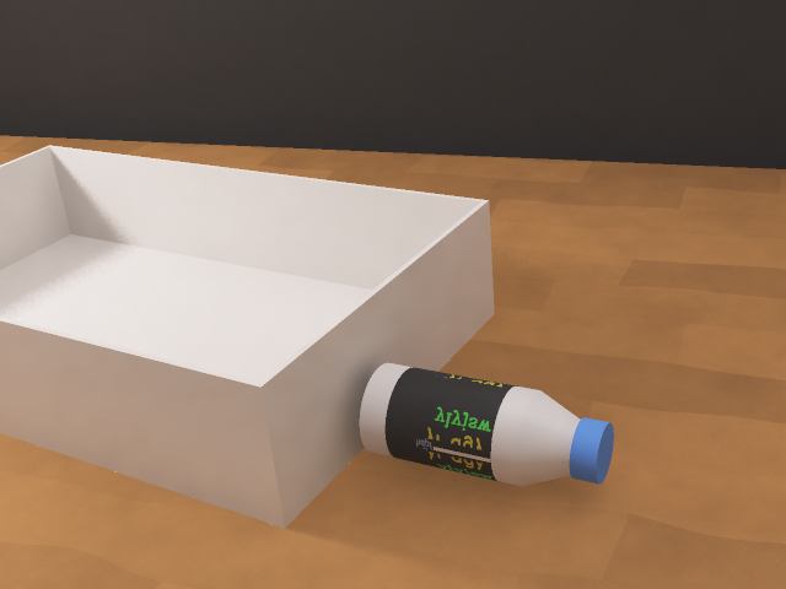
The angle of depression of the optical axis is 26°.
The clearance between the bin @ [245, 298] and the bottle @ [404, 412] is 0.008 m.
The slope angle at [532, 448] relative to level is 69°.
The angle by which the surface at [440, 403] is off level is 34°.
